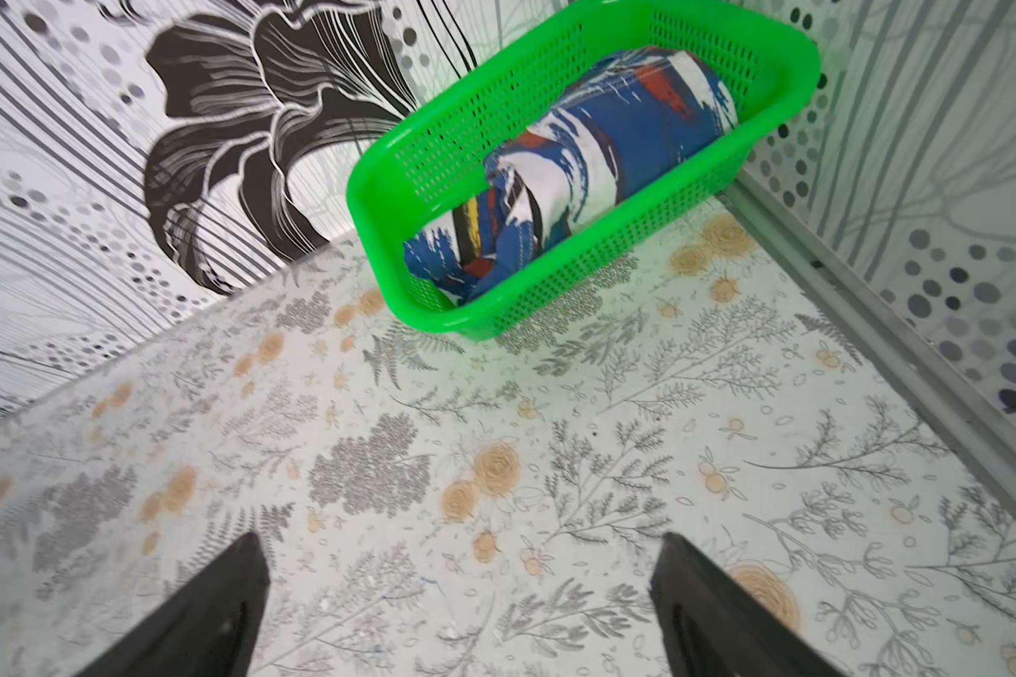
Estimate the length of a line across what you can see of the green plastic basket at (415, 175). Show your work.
Physical span ≈ 37.3 cm
Edges: (375, 275), (764, 18)
Span in pixels = √((764 − 375)² + (275 − 18)²) = 466 px
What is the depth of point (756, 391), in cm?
29.4
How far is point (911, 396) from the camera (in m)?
0.270
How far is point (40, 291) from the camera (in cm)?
54.8
